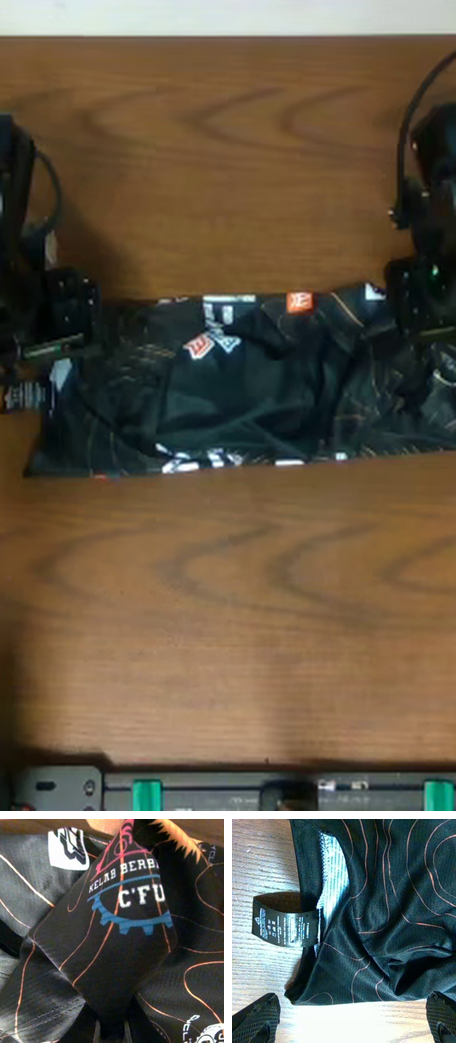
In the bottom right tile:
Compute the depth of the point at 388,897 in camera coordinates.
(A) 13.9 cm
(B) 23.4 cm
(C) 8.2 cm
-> A
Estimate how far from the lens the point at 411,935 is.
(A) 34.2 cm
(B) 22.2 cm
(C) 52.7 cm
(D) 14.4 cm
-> D
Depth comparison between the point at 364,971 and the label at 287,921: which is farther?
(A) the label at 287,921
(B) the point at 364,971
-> B
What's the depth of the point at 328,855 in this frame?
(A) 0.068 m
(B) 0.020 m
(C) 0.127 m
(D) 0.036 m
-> C
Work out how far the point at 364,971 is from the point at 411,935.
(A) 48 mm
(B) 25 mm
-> A
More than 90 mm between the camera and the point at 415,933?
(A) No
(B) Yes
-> B
